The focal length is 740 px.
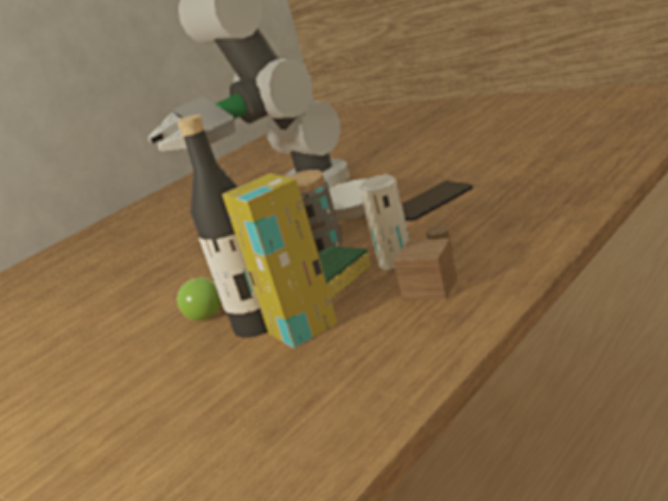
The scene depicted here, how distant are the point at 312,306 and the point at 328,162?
24.55 inches

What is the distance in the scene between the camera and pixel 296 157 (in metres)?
1.52

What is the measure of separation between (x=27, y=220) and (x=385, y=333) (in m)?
1.02

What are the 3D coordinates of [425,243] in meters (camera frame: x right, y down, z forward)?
(0.124, -0.009, 1.008)

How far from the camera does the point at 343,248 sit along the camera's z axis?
45.04 inches

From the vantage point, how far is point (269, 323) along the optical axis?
3.266 ft

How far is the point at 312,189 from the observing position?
1.18 m

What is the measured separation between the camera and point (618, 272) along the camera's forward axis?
7.528 feet

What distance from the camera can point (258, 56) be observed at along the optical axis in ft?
4.46

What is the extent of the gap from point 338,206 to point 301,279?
471mm

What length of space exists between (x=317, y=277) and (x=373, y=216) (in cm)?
15.5

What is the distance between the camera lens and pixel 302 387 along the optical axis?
870mm

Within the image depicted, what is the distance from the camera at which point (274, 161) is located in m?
1.85

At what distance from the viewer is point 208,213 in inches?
37.36

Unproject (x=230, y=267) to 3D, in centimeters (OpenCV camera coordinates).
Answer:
(-13.6, 2.2, 97.7)

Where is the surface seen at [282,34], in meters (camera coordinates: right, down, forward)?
(-0.148, -0.619, 2.178)
